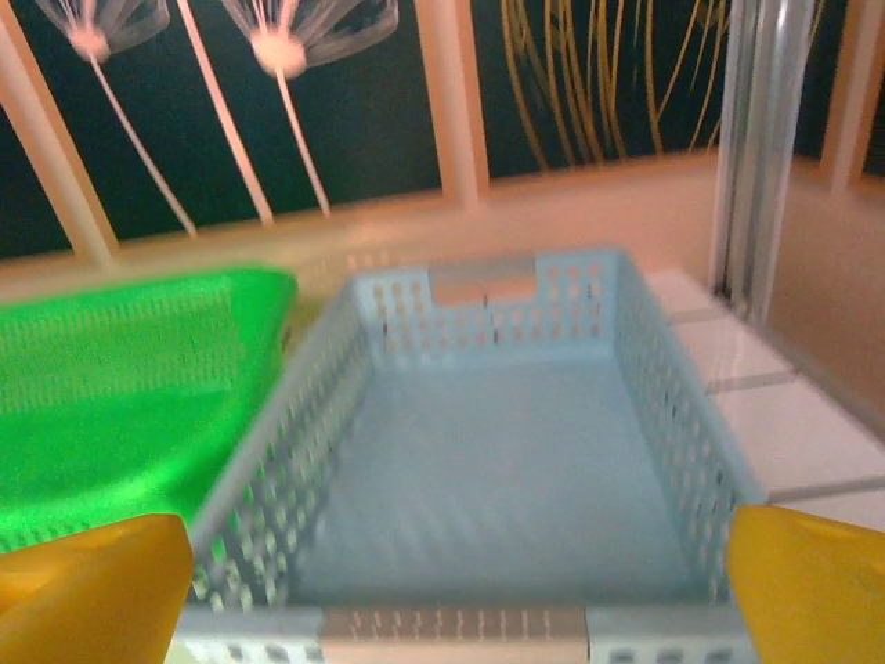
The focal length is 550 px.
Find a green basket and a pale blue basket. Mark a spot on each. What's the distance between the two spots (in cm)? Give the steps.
Green basket: at (133, 386), depth ≈ 45.5 cm
Pale blue basket: at (499, 446), depth ≈ 34.4 cm
Difference in the image plane ≈ 29.7 cm
Depth difference = 45.5 - 34.4 = 11.1 cm
Distance = √(difference in the image plane² + depth difference²) = √(29.7² + 11.1²) = 31.7 cm
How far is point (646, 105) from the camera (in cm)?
46.9
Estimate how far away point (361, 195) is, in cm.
49.6
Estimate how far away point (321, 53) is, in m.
0.44
